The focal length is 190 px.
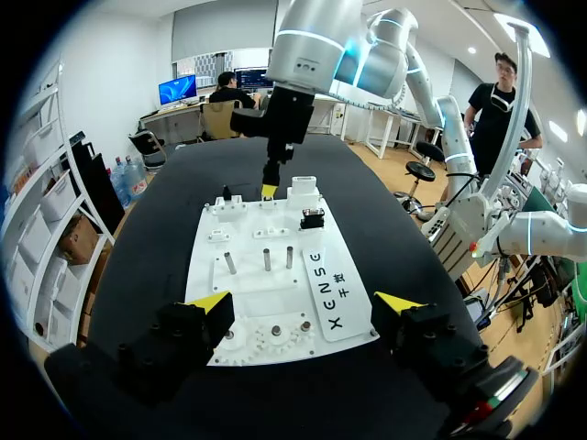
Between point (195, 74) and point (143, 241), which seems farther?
point (195, 74)

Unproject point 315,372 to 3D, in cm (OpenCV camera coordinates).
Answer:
(1.5, 16.8, 17.2)

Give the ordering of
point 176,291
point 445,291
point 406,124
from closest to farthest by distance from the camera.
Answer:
point 176,291 → point 445,291 → point 406,124

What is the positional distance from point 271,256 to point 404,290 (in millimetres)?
214

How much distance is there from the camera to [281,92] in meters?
0.216

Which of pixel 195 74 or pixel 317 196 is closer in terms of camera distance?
pixel 317 196

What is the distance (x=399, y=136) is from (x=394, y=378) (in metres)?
3.570

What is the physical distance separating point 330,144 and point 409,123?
298.1cm

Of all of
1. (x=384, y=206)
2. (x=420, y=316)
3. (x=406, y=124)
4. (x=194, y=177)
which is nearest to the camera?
(x=420, y=316)

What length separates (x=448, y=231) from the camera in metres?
0.519

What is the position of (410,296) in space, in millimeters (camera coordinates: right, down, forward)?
(165, 111, 248)

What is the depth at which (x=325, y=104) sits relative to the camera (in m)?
2.426

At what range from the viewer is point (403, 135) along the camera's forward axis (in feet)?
9.279

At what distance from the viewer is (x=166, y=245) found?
0.289m

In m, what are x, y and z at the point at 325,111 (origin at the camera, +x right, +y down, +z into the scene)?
(0.339, -1.684, 2.522)

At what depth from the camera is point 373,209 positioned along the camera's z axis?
1.329ft

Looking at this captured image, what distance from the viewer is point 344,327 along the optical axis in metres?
0.212

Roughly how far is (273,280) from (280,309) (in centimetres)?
4.4

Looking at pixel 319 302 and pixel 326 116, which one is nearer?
pixel 319 302

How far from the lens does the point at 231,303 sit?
0.107 m

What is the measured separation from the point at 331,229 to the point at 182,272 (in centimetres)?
26.4

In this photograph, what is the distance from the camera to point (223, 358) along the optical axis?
0.164m

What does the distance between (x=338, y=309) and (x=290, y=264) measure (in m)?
0.091
